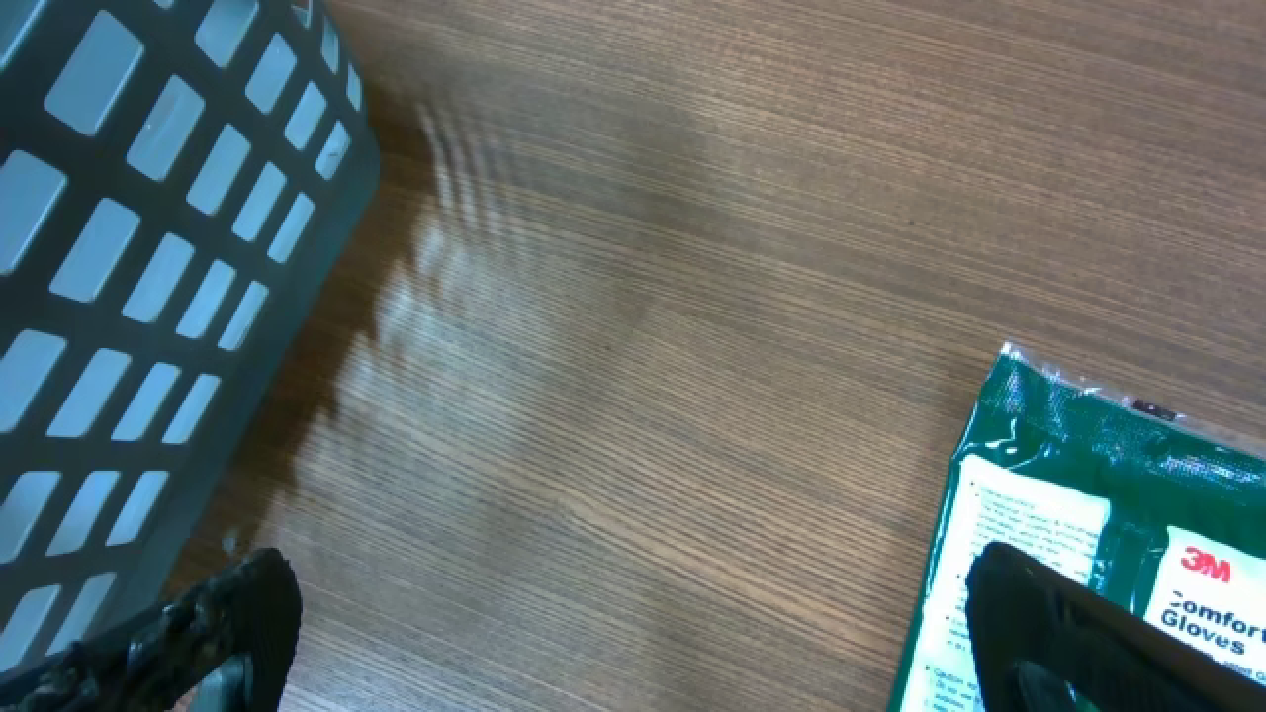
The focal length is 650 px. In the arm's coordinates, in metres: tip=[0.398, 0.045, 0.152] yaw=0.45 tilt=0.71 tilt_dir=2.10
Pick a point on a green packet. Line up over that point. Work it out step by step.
Green packet: pixel (1096, 481)
Spot straight below the gripper: (660, 547)
Error right in the image ~ 0.161 m
Error up in the image ~ 0.025 m
Image right, in the arm's axes = (cos(yaw), sin(yaw)) = (cos(0.45), sin(0.45)) = (0.900, 0.435)
Image up, in the arm's axes = (-sin(yaw), cos(yaw)) = (-0.435, 0.900)
Move = error right * image right + error up * image up = 0.161 * (0.900, 0.435) + 0.025 * (-0.435, 0.900) = (0.134, 0.093) m
Goal = tip + move = (0.398, 0.045) + (0.134, 0.093) = (0.532, 0.138) m
Distance to move = sqrt(0.134**2 + 0.093**2) = 0.163 m
Lined up before moving (within 0.02 m)? 0.163 >= 0.02, so no
